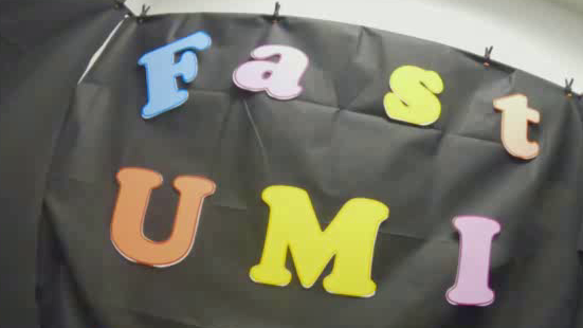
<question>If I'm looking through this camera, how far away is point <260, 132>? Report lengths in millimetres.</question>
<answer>988</answer>
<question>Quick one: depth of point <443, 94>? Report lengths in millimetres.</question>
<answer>1017</answer>
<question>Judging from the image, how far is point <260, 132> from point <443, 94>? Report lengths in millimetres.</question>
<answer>590</answer>
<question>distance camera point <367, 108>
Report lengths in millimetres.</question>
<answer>1002</answer>
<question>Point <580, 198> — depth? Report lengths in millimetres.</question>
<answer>847</answer>
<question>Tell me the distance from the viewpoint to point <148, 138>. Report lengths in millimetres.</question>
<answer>1004</answer>
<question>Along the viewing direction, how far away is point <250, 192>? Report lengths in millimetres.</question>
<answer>932</answer>
